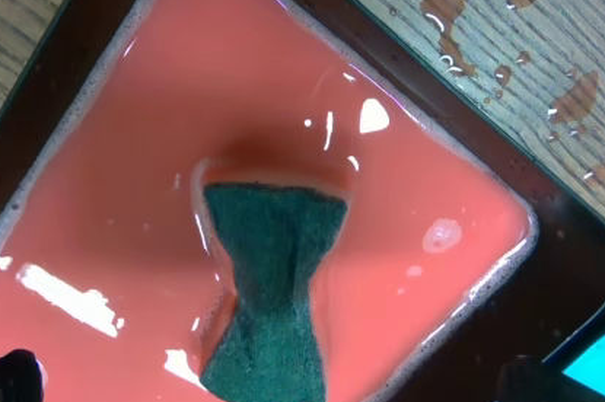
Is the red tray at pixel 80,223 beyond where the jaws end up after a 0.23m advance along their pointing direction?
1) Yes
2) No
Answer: 2
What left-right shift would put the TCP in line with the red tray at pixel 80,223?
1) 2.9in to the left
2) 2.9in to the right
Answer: 1
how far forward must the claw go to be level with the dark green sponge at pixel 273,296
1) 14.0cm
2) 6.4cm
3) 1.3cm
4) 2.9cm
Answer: 2
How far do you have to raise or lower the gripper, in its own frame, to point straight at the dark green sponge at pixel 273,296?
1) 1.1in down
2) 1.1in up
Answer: 1
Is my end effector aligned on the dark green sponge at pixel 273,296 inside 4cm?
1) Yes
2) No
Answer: 1
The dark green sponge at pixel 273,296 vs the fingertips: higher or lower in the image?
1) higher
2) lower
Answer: 1
